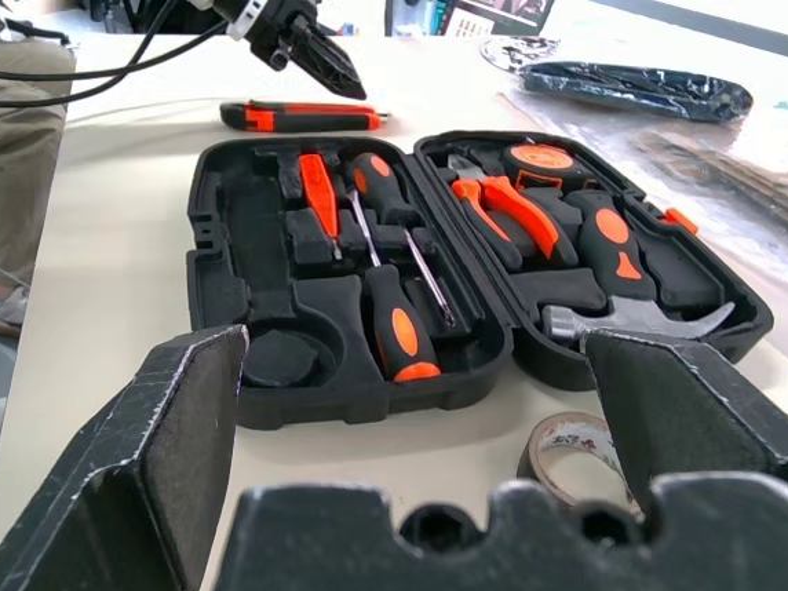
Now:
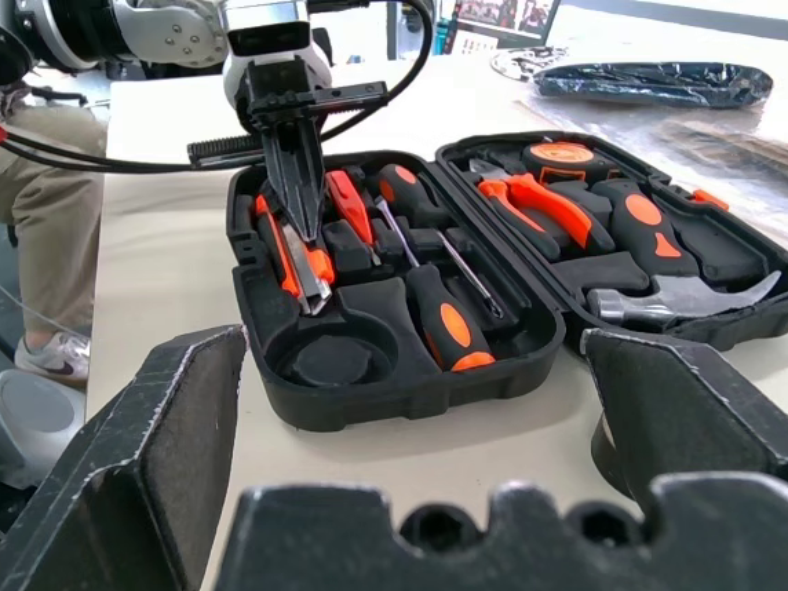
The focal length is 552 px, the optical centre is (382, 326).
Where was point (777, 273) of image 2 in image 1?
[731, 305]
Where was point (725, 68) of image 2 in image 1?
[708, 81]
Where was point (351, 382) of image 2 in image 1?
[294, 382]
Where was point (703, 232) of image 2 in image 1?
[667, 254]
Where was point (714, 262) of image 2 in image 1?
[672, 287]
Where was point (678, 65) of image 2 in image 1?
[663, 73]
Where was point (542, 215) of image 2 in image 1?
[511, 222]
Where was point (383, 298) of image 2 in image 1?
[337, 296]
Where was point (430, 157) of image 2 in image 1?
[408, 149]
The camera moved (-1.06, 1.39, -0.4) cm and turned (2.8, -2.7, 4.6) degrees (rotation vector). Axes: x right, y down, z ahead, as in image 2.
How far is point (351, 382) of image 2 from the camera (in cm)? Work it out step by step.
Match in image 1: (294, 382)
Lens distortion: small
Without the rotation = (294, 382) rotated by (-2.8, 2.7, -4.6) degrees = (326, 415)
Shift in y = 415 - 382 = 33 px
Pixels from centre = 415 - 326 = 89 px
Depth = (focal length * move down - pixels from centre * move ahead) / shift = (552 * 1.39 - 89 * (-0.4)) / 33 = (767.28 - (-35.6)) / 33 = 802.88 / 33 = 24.3 cm
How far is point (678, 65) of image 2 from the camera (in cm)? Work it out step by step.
Match in image 1: (663, 73)
Lens distortion: small
Without the rotation = (663, 73) rotated by (-2.8, 2.7, -4.6) degrees = (669, 77)
Shift in y = 77 - 65 = 12 px
Pixels from centre = 77 - 326 = -249 px
Depth = (focal length * move down - pixels from centre * move ahead) / shift = (552 * 1.39 - (-249) * (-0.4)) / 12 = (767.28 - 99.6) / 12 = 667.68 / 12 = 55.6 cm
